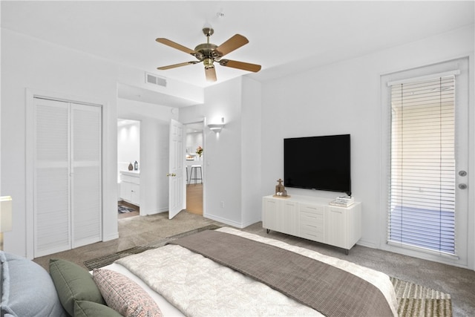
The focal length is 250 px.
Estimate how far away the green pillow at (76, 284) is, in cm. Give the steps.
Opposite edges: (49, 261), (73, 316)
True size ~ 28.7 cm
Apparent size = sqrt((73 - 49)**2 + (316 - 261)**2) = 60 px
Distance from the camera = focal length * true size / apparent size = 250 * 28.7 / 60 = 119.6 cm
